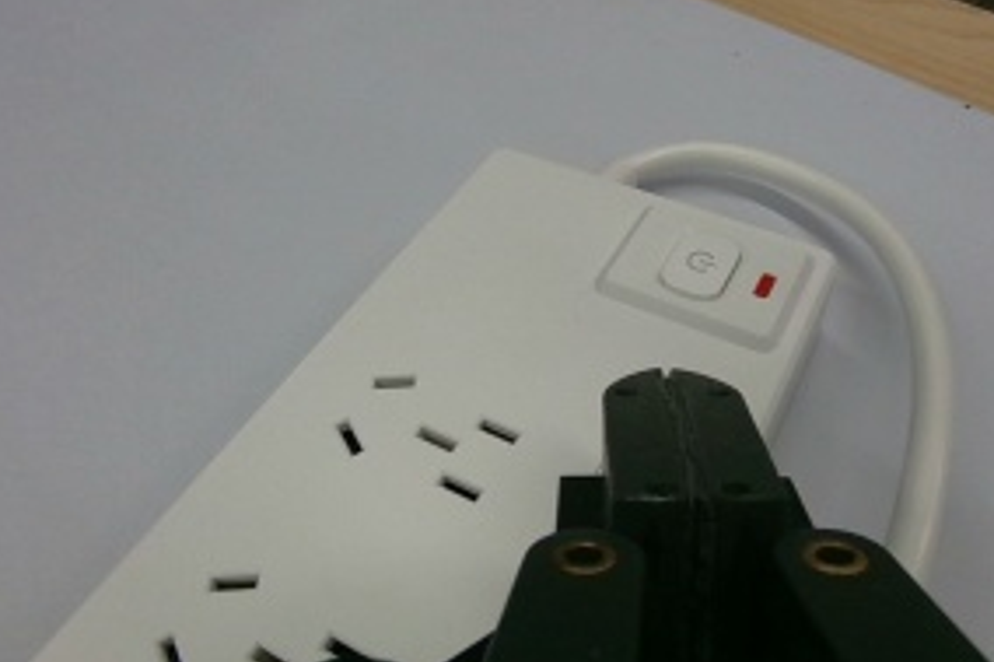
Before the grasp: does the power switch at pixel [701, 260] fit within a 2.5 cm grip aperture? Yep
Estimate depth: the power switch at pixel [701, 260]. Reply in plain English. Roughly 15.5 cm.
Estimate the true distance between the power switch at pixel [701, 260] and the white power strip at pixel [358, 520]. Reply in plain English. Looks like 8.2 cm.
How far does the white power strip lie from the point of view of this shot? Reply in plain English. Maybe 12.7 cm.
